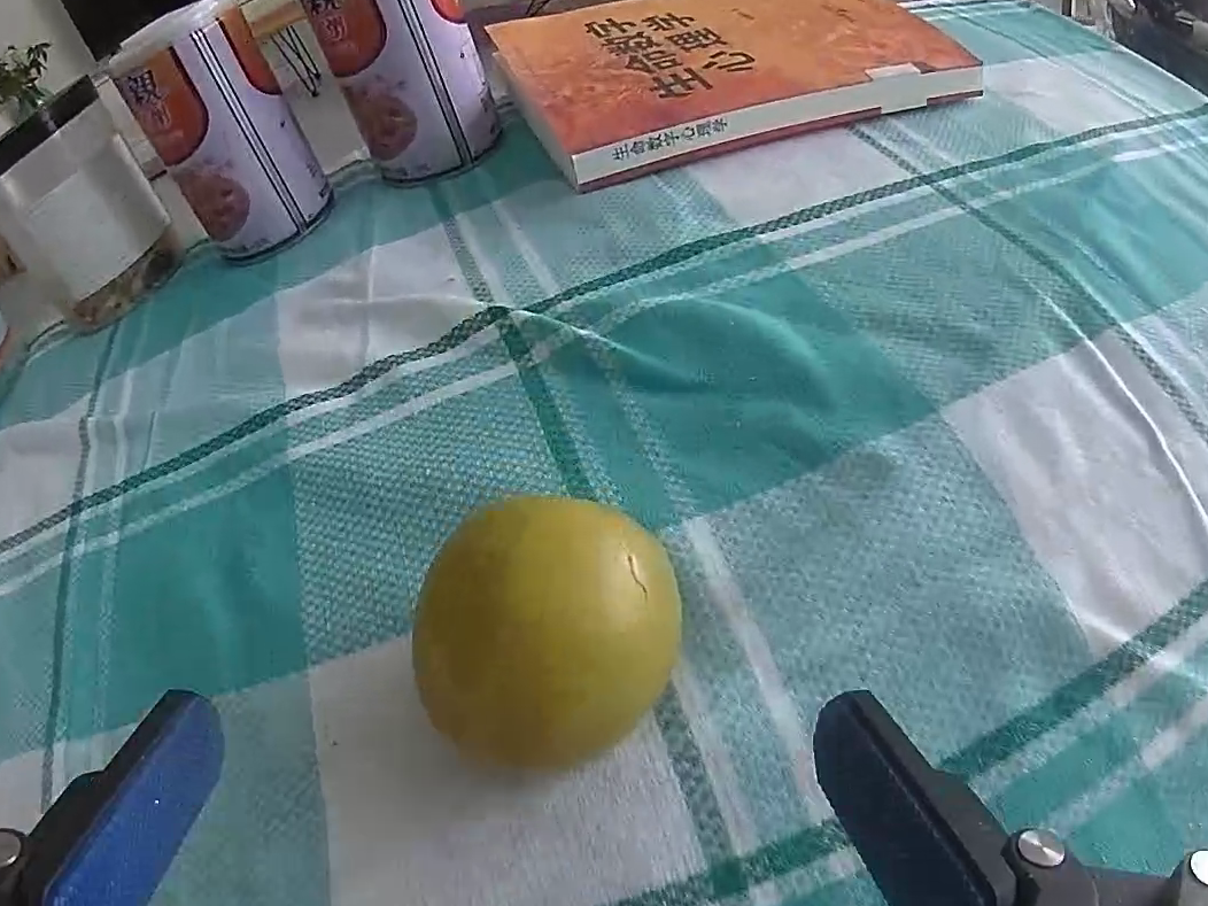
Question: From the camera's view, is it untrue that the yellow-green round fruit at column 546, row 630 is not to the right of the orange book at column 735, row 60?
1) no 2) yes
Answer: 1

Question: To slide the orange book at column 735, row 60 until it touches the yellow-green round fruit at column 546, row 630, which way, left or right, must the orange book at column 735, row 60 be pushed as seen in the image?
1) left 2) right
Answer: 1

